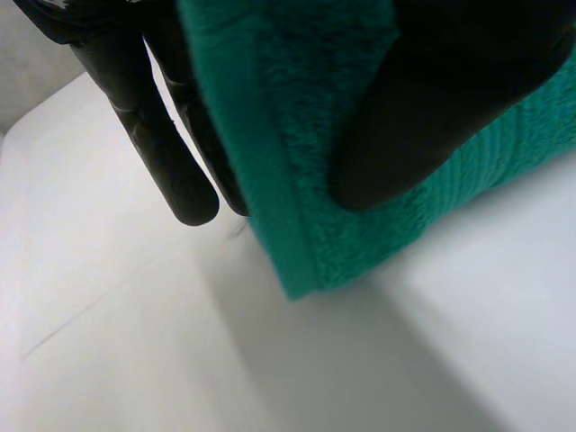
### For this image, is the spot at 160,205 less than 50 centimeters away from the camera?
yes

